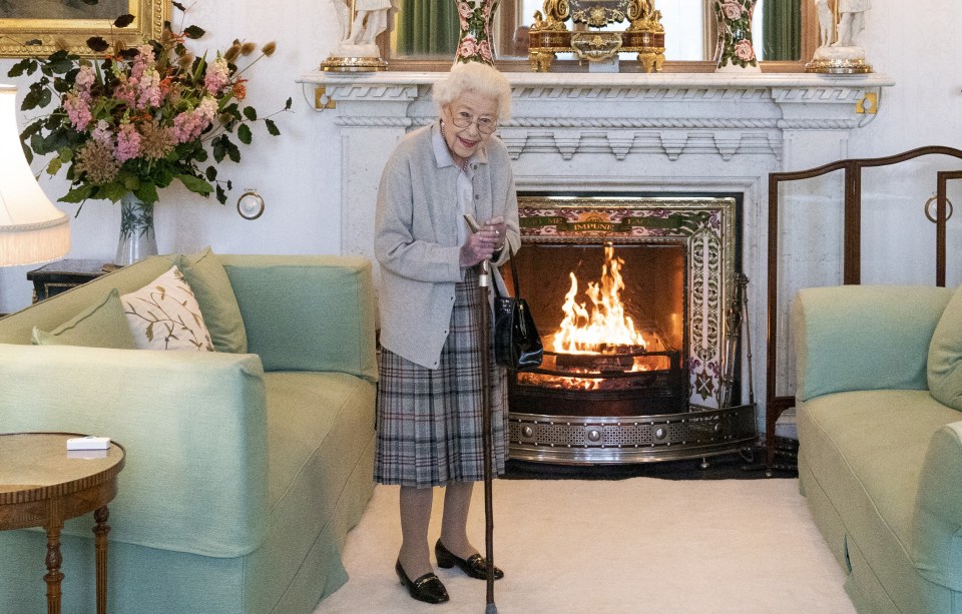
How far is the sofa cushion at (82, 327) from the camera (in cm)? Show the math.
Edges: (31, 332), (133, 336)
Physical size ~ 23.2 cm
Size in pixels = sqrt((133 - 31)**2 + (336 - 332)**2) = 102 px
Focal length ~ 1170 px
Distance from the camera = focal length * physical size / size in pixels = 1170 * 23.2 / 102 = 266.1 cm
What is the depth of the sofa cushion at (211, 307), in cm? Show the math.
Edges: (194, 253), (240, 353)
Physical size ~ 33.2 cm
Size in pixels = sqrt((240 - 194)**2 + (353 - 253)**2) = 110 px
Distance from the camera = focal length * physical size / size in pixels = 1170 * 33.2 / 110 = 353.1 cm
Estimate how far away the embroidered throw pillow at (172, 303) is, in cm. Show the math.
Edges: (174, 265), (207, 351)
Physical size ~ 24.5 cm
Size in pixels = sqrt((207 - 174)**2 + (351 - 265)**2) = 92 px
Distance from the camera = focal length * physical size / size in pixels = 1170 * 24.5 / 92 = 311.6 cm
